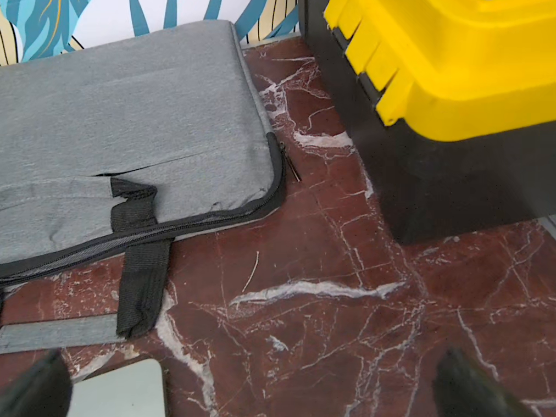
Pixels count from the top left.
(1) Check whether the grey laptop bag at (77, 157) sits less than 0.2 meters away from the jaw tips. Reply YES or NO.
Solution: NO
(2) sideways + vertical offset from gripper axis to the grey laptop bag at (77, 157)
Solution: 0.175 meters to the left, then 0.079 meters down
